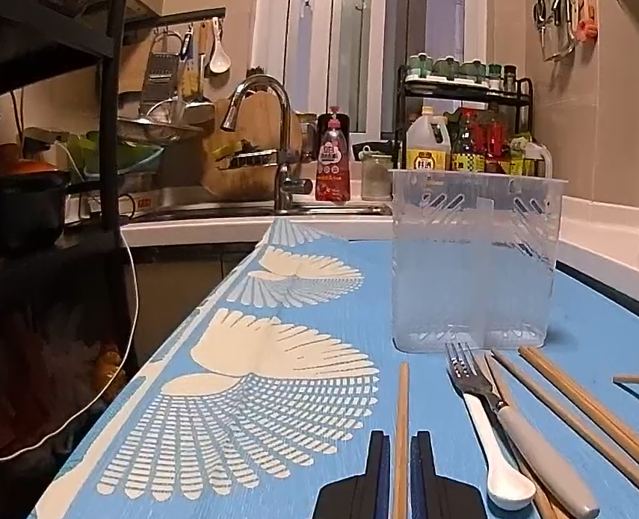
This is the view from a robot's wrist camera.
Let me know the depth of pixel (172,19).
1.332 metres.
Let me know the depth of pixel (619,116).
0.891 metres.
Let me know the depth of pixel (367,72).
1.454 metres.
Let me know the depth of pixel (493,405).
0.259 metres.
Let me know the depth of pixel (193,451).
0.234 metres.
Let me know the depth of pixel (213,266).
0.889 metres.
